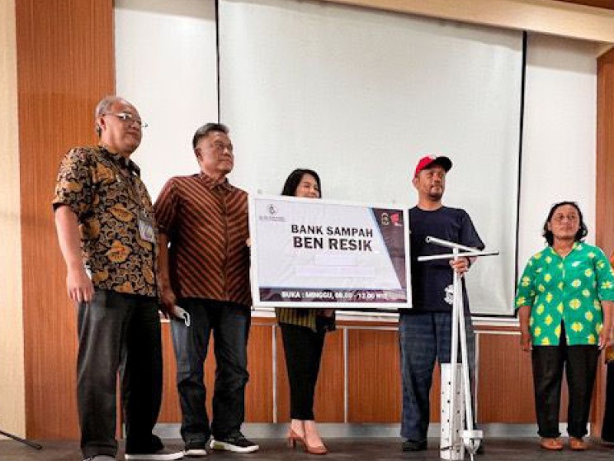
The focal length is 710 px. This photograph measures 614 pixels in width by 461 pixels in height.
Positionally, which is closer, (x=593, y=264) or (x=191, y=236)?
(x=191, y=236)

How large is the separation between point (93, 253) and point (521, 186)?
2.98 meters

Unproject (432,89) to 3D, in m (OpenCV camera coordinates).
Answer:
(0.81, -0.90, 4.46)

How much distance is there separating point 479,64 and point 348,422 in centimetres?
240

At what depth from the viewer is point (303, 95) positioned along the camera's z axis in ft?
13.9

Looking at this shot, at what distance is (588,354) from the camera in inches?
142

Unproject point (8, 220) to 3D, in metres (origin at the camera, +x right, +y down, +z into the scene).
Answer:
(-1.56, -0.05, 3.85)

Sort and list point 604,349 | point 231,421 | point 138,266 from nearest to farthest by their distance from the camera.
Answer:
point 138,266 < point 231,421 < point 604,349

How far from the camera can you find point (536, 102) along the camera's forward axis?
470 cm

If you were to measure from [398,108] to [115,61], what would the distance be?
5.55 feet

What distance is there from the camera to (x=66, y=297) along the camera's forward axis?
3.89m

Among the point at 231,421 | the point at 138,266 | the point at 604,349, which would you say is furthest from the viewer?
the point at 604,349

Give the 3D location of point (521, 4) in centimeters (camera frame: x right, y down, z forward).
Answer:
(139, -146, 443)

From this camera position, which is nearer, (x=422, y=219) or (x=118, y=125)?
(x=118, y=125)

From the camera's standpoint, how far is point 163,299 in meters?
2.98

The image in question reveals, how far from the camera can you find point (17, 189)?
3866mm

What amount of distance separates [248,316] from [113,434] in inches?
30.5

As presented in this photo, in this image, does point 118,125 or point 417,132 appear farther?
point 417,132

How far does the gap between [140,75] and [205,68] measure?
14.4 inches

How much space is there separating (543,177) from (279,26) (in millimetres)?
2030

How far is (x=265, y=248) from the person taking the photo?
3.04m

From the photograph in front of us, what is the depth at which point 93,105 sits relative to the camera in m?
3.96

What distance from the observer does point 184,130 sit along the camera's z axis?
13.4 ft
